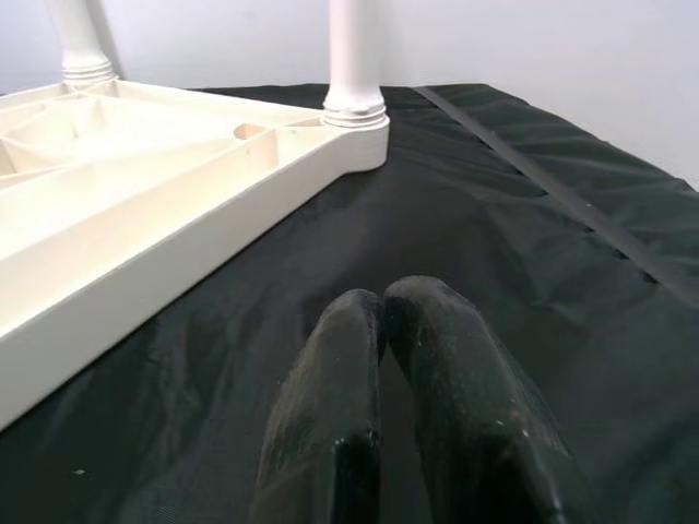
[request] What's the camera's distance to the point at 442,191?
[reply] ~28.2 centimeters
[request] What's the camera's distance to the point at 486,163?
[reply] ~32.7 centimeters
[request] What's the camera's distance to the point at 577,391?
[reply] ~14.5 centimeters
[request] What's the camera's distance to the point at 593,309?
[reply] ~18.0 centimeters
